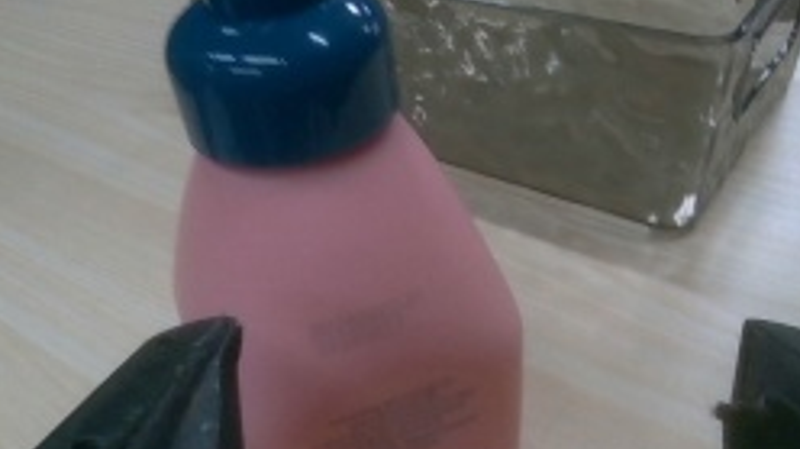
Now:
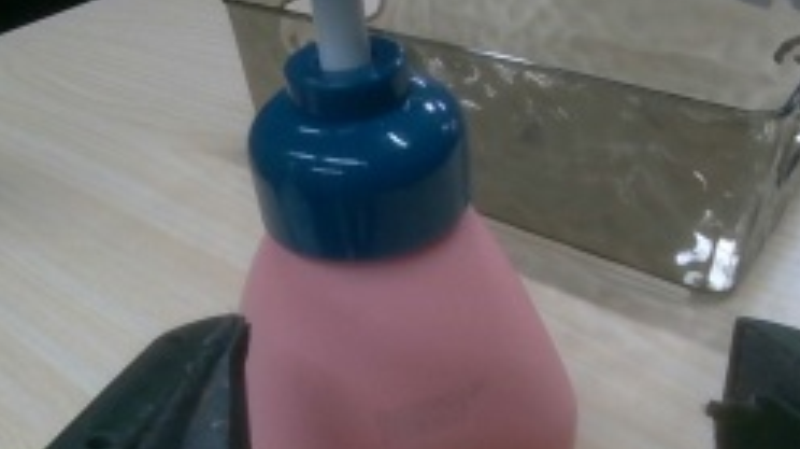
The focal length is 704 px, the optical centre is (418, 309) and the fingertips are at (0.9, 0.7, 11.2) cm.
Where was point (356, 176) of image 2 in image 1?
[276, 76]
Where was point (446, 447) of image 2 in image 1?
[385, 361]
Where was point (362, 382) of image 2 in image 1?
[294, 294]
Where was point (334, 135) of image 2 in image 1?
[252, 35]
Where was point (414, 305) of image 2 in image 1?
[343, 213]
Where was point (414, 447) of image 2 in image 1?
[352, 361]
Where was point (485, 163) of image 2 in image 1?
[443, 109]
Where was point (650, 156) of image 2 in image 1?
[603, 92]
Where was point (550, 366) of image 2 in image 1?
[489, 278]
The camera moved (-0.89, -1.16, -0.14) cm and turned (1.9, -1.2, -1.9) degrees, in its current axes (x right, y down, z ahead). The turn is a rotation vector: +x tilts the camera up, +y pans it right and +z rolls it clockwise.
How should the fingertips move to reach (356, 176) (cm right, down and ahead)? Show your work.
In image 1: (276, 76)
Lens distortion: small
Corrected for the turn = (276, 76) rotated by (-1.9, 1.2, 1.9) degrees = (300, 98)
Disparity in y = 98 − 176 = -78 px
Pixels from centre = 98 − 309 = -211 px
Depth = (focal length × move down − pixels from centre × move ahead) / disparity = (704 × (-1.16) − (-211) × (-0.14)) / (-78) = (-816.64 − 29.54) / (-78) = -846.18 / (-78) = 10.8 cm
Right of the camera = (x − centre x) × depth / focal length = (356 − 418) × 10.8 / 704 = -1.0 cm
Down from the camera = (y − centre y) × depth / focal length = (176 − 309) × 10.8 / 704 = -2.0 cm
Offset = (right, down, depth) − fingertips = (-1.0, -2.0, 10.8) − (0.9, 0.7, 11.2) = (-1.9, -2.7, -0.4) cm
Is that point where the fingertips would close? no
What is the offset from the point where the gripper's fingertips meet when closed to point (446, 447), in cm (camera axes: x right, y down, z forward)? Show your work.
In image 1: (385, 361)
Lens distortion: small
Corrected for the turn = (385, 361) rotated by (-1.9, 1.2, 1.9) degrees = (398, 384)
Disparity in y = 384 − 447 = -63 px
Pixels from centre = 384 − 309 = 75 px
Depth = (focal length × move down − pixels from centre × move ahead) / disparity = (704 × (-1.16) − 75 × (-0.14)) / (-63) = (-816.64 − (-10.5)) / (-63) = -806.14 / (-63) = 12.8 cm
Right of the camera = (x − centre x) × depth / focal length = (446 − 418) × 12.8 / 704 = 0.5 cm
Down from the camera = (y − centre y) × depth / focal length = (447 − 309) × 12.8 / 704 = 2.5 cm
Offset = (right, down, depth) − fingertips = (0.5, 2.5, 12.8) − (0.9, 0.7, 11.2) = (-0.4, 1.8, 1.6) cm
Is that point where the fingertips would close? no
